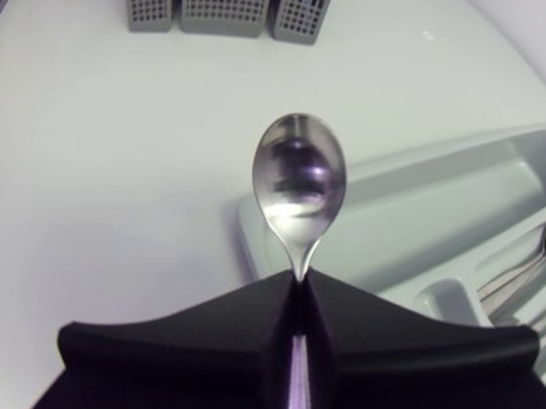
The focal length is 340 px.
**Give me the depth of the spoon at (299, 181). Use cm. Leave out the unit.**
9

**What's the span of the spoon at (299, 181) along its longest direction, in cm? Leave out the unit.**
5

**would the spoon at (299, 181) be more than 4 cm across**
No

